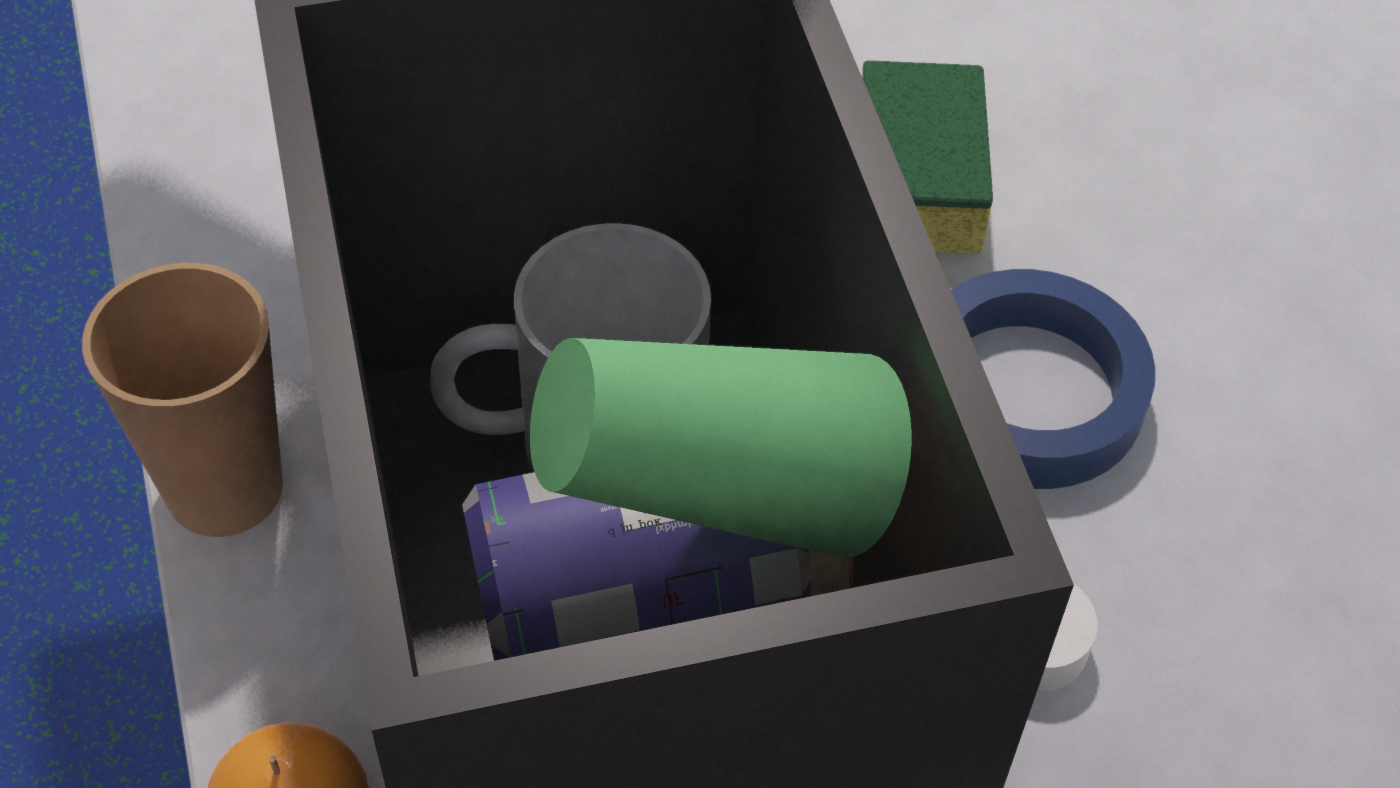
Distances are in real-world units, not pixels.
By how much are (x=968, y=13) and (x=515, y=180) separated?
1.101 ft

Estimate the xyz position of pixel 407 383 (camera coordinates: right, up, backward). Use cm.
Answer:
(-13.0, 0.5, -85.6)

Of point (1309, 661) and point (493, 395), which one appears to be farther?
point (493, 395)

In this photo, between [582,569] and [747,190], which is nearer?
[582,569]

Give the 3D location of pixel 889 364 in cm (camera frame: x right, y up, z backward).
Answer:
(6.4, 1.0, -65.0)

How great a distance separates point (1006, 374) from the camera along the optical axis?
870 millimetres

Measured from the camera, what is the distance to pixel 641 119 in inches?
30.33

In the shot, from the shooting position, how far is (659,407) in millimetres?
580

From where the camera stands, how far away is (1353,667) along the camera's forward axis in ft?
2.576

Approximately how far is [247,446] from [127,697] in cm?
73.8

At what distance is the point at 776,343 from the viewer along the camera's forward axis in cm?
82.5

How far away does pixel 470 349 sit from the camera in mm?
765

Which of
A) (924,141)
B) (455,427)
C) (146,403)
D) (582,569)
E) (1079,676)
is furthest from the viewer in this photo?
(924,141)

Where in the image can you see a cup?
(727, 438)

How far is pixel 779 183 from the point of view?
764mm

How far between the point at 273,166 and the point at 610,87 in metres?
0.251

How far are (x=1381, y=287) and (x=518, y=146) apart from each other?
1.375ft

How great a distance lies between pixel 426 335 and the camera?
845mm
